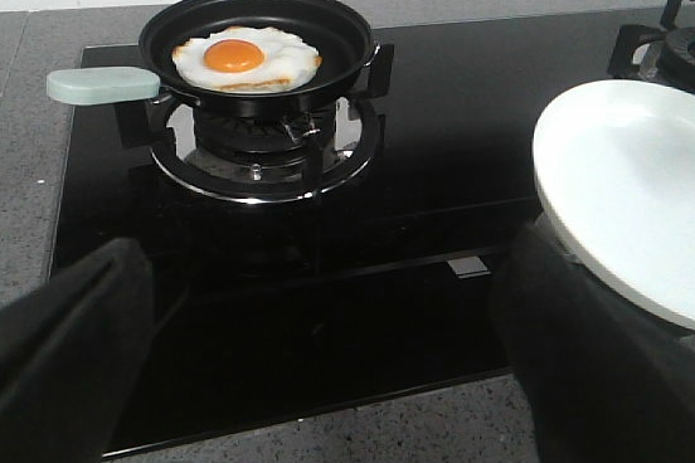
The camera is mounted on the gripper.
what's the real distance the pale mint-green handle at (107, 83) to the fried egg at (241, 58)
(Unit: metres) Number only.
0.118
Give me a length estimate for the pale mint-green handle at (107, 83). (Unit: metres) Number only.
0.060
